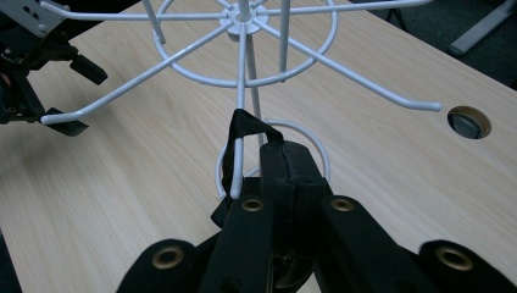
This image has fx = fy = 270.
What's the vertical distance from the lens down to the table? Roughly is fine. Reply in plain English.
The lens's height over the table is 301 millimetres.
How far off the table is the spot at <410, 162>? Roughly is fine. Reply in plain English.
Relative to the table, the height of the spot at <410, 162> is 0 millimetres.
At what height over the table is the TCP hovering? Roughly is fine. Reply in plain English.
The tool tip's height over the table is 198 millimetres.
